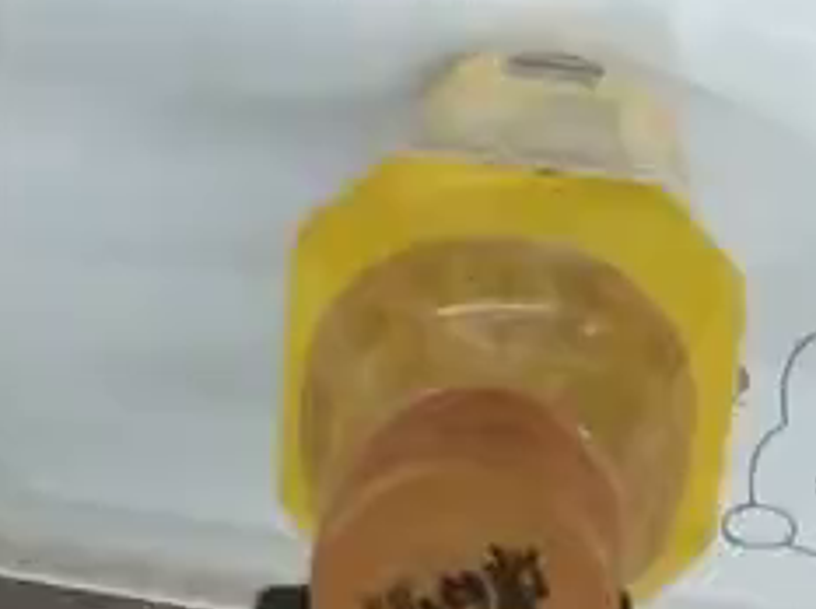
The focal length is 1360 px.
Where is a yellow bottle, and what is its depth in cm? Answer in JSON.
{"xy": [509, 302], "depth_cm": 16.0}
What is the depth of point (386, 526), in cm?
12.8
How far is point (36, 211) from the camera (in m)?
0.346
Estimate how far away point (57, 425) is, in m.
0.356
